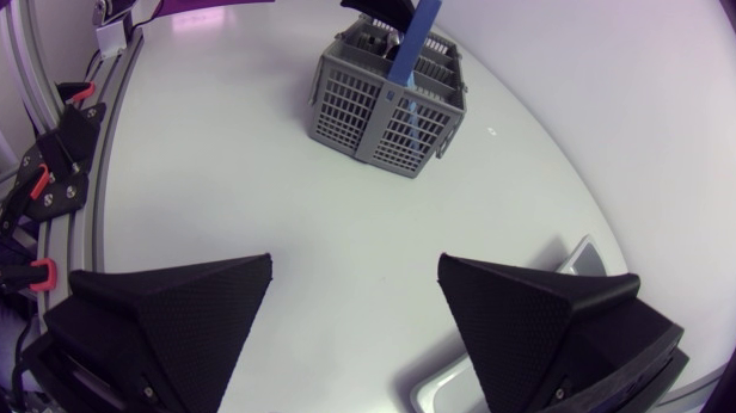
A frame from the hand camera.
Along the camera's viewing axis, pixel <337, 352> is 20.8 centimeters out.
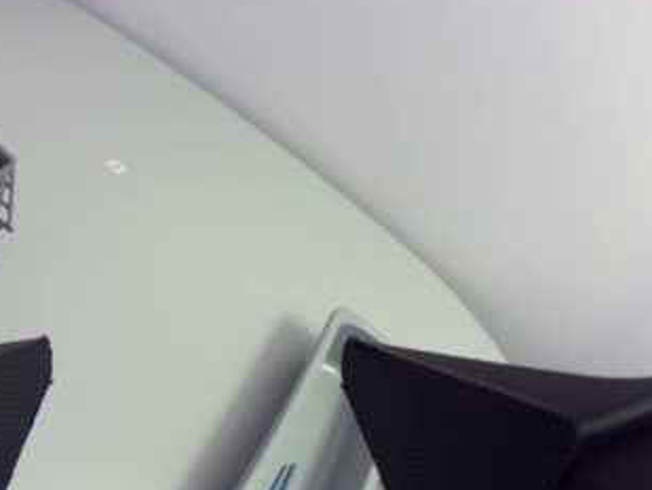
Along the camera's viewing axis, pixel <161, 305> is 38.3 centimeters out.
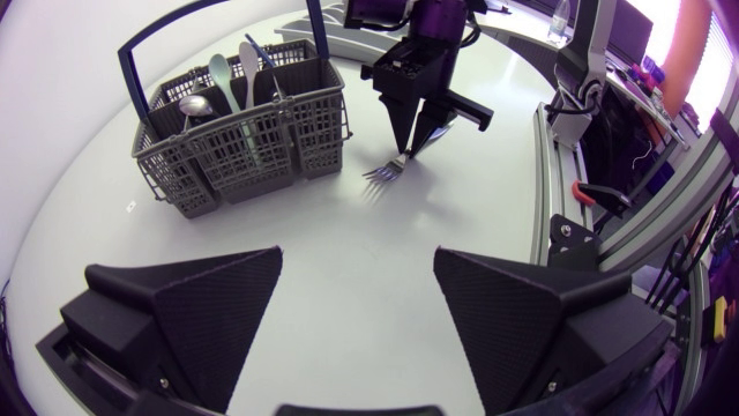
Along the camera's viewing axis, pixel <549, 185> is 26.7 centimeters out.
